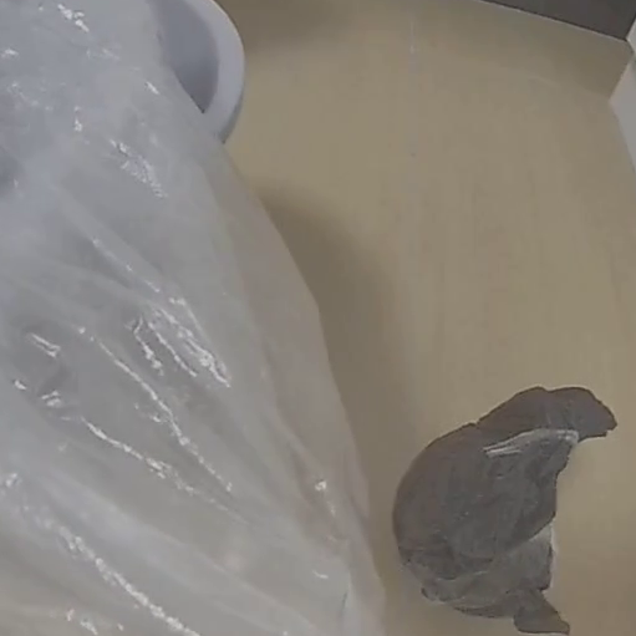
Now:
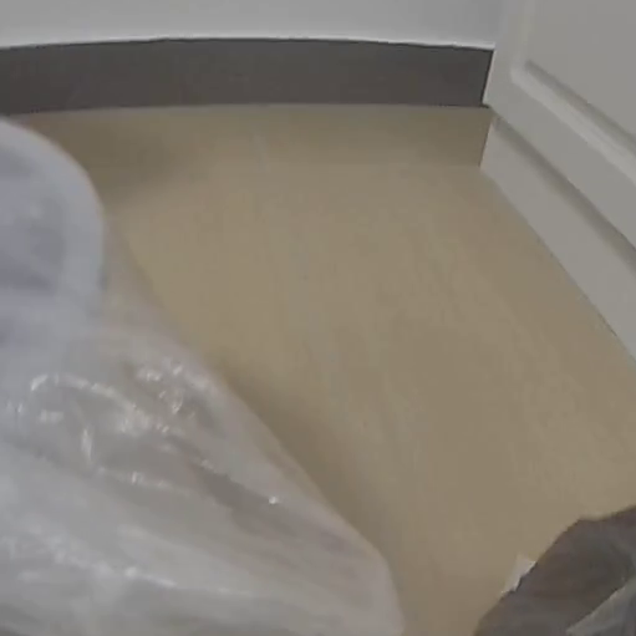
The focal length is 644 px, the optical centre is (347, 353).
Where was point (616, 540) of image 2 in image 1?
[547, 404]
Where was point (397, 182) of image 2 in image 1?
[527, 92]
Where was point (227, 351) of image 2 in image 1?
[329, 198]
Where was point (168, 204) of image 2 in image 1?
[315, 61]
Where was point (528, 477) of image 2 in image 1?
[542, 371]
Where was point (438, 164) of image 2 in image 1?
[569, 84]
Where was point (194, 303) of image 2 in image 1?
[314, 151]
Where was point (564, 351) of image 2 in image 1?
[618, 282]
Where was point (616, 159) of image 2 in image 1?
out of view
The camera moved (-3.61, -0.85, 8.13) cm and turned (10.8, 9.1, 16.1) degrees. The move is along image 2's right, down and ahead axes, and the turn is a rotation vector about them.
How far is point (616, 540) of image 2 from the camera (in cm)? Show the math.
In image 1: (547, 404)
Lens distortion: too large to triangulate
Depth by eye ≈ 20.2 cm
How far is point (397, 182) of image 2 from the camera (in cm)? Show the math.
In image 1: (527, 92)
Lens distortion: too large to triangulate
Depth by eye ≈ 71.3 cm
